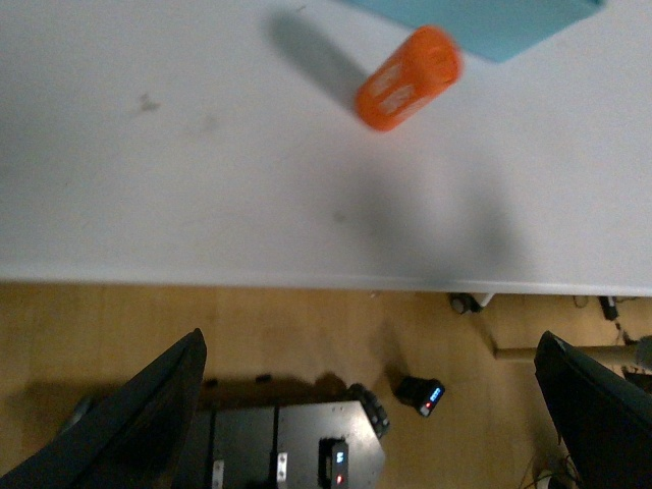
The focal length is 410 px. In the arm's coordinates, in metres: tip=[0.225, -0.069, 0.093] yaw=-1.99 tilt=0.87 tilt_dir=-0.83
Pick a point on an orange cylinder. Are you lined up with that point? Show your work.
Orange cylinder: at (408, 76)
Going straight down, the gripper lands at: (212, 345)
Gap right in the picture ~ 0.098 m
Gap up in the picture ~ 0.181 m
Picture right, in the arm's axes = (cos(yaw), sin(yaw)) = (cos(-1.99), sin(-1.99)) = (-0.407, -0.913)
Picture up, in the arm's axes = (-sin(yaw), cos(yaw)) = (0.913, -0.407)
Move = gap right * picture right + gap up * picture up = 0.098 * (-0.407, -0.913) + 0.181 * (0.913, -0.407) = (0.125, -0.163) m
New position = tip + move = (0.225, -0.069) + (0.125, -0.163) = (0.350, -0.232) m
Length of the move = sqrt(0.125**2 + (-0.163)**2) = 0.205 m
Lined up (within 0.02 m)? 0.205 >= 0.02, so no
